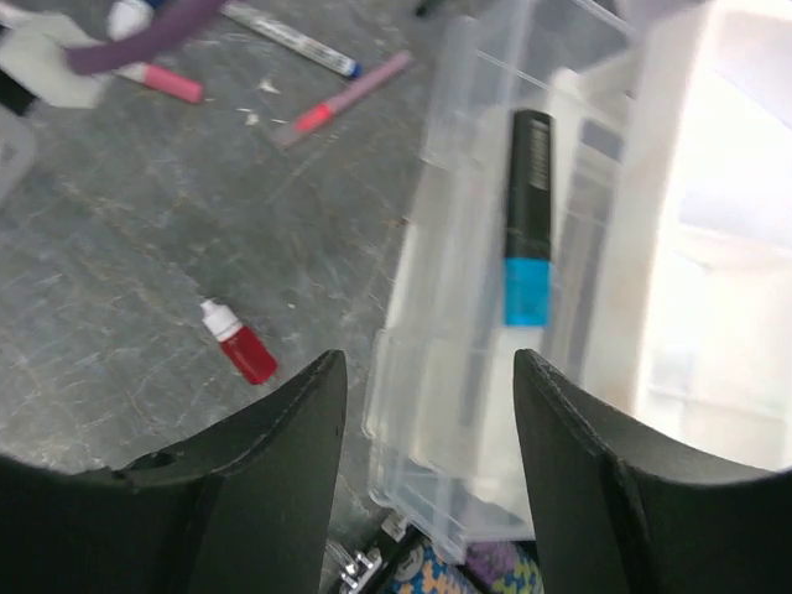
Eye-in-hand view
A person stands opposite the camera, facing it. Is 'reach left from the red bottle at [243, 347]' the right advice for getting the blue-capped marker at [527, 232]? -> Yes
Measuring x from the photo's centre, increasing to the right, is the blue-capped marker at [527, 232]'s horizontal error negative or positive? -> Positive
